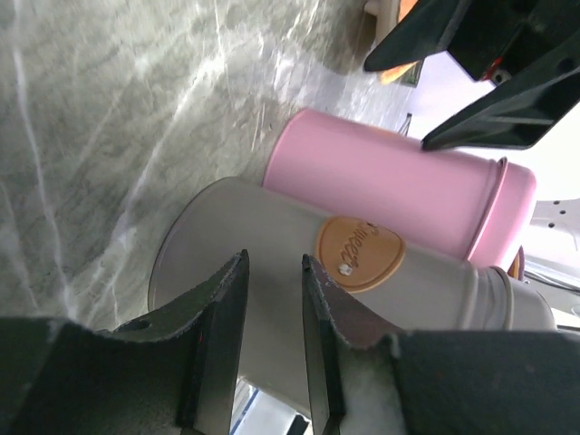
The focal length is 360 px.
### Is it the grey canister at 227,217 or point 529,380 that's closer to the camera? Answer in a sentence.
In the depth comparison of the grey canister at 227,217 and point 529,380, the closer one is point 529,380.

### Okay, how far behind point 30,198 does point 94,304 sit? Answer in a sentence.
Point 94,304 is farther from the camera than point 30,198 by 4 cm.

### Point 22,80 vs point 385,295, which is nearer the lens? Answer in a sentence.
Between point 385,295 and point 22,80, the nearer to the camera turns out to be point 22,80.

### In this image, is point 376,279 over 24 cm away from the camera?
Nope.

